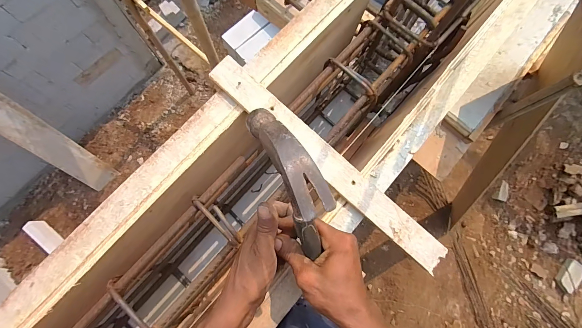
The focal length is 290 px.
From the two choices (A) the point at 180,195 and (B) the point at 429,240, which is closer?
(B) the point at 429,240

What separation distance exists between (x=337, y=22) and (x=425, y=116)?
0.207 metres

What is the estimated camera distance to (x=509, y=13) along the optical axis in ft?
1.552

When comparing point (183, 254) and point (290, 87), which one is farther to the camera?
point (183, 254)

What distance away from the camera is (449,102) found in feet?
1.435

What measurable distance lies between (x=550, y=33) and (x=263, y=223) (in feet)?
6.520

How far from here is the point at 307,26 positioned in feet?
1.458

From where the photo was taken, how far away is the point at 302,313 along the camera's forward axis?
388mm

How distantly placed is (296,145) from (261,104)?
215mm

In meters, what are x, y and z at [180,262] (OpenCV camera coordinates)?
(-0.240, 0.213, 0.626)

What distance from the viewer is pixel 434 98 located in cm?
43.6

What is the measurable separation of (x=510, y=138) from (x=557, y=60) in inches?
29.23

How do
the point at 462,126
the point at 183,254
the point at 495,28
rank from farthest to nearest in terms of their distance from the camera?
the point at 462,126, the point at 183,254, the point at 495,28

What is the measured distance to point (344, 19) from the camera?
1.595 feet

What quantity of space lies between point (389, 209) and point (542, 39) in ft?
5.828

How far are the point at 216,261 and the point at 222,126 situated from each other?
197 millimetres

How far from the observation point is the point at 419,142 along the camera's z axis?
41.9cm

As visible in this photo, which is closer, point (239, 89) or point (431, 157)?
point (239, 89)

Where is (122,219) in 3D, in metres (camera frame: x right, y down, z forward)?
(-0.218, 0.072, 0.374)

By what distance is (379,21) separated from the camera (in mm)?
524

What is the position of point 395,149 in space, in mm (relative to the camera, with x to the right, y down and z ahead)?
(151, -21, 417)

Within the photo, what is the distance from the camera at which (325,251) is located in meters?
0.293

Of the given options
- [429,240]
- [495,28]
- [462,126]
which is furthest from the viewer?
[462,126]
